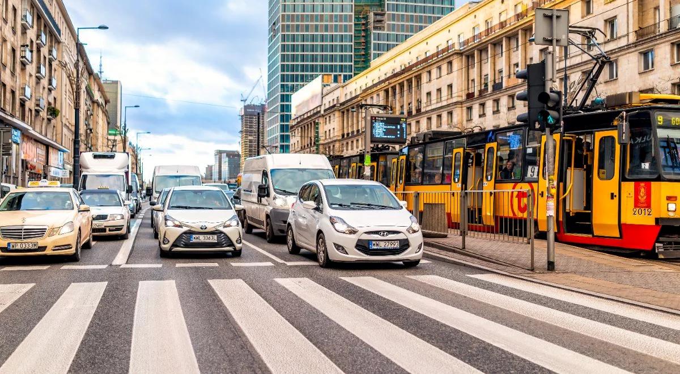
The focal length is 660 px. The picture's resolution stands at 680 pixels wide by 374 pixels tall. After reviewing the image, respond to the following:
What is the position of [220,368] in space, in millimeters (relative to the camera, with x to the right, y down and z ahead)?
(-852, 1291, 4680)

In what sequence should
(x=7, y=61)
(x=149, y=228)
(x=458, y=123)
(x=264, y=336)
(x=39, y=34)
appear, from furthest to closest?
(x=458, y=123), (x=39, y=34), (x=7, y=61), (x=149, y=228), (x=264, y=336)

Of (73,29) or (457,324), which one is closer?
(457,324)

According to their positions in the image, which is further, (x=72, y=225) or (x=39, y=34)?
(x=39, y=34)

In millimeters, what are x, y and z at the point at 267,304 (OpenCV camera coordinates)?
(-815, 1320, 7426)

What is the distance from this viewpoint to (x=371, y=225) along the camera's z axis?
1086cm

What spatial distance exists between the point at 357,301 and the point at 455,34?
59.6 m

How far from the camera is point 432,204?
51.1 ft

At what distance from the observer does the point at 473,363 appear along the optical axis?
4836 millimetres

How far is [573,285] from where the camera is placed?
8977 mm

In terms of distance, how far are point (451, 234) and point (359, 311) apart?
8.11 m

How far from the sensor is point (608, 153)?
13.6 metres

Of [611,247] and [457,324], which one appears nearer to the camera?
[457,324]

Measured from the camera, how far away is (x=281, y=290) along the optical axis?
8.44 meters

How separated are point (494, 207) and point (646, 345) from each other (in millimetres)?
7550

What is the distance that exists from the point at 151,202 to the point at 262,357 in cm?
1450

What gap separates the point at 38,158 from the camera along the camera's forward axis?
46.8 metres

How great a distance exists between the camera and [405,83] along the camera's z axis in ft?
242

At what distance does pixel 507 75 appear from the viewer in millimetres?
54250

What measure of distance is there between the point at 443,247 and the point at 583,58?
3597cm

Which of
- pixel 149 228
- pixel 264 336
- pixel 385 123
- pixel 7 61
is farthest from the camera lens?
pixel 7 61

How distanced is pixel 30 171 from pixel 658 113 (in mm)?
40681

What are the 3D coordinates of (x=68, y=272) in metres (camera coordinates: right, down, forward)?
(-4.34, 1.36, 10.51)
